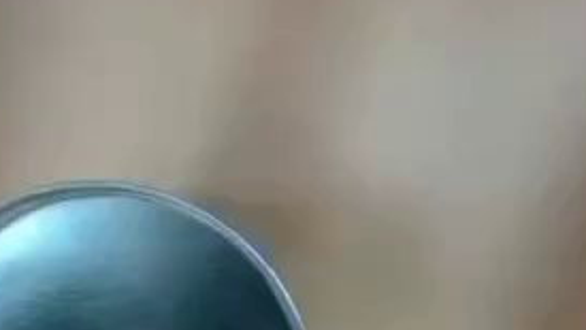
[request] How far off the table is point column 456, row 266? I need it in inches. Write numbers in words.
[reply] Zero inches
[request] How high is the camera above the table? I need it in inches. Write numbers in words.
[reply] Eight inches
